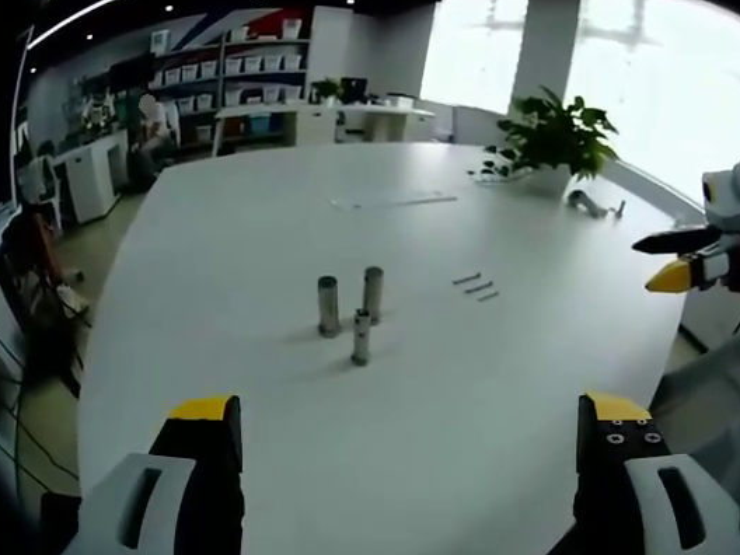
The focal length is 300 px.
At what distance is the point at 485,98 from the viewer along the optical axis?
2.845 meters

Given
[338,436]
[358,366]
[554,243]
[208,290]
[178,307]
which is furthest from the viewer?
[554,243]

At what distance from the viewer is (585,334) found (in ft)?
1.035

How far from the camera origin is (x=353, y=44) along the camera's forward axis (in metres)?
4.298

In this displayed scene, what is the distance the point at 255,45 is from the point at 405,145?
467.6 centimetres

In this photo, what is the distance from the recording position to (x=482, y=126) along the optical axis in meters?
1.556

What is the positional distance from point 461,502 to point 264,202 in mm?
586

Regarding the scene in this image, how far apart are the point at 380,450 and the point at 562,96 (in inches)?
116.02

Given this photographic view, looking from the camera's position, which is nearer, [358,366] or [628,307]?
[358,366]

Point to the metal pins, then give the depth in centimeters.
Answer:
[359,334], 25.6 centimeters

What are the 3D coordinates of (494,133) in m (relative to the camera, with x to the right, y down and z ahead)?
(0.763, -0.909, 1.589)

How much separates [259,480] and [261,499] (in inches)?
0.66

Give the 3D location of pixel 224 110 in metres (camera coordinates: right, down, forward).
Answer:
(-1.716, -1.866, 2.696)

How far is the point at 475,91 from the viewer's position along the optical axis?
2930 mm

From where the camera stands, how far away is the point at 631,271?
1.529 feet

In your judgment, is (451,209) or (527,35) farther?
(527,35)

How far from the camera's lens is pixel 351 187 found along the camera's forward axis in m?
0.664

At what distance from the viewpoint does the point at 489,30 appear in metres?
2.386
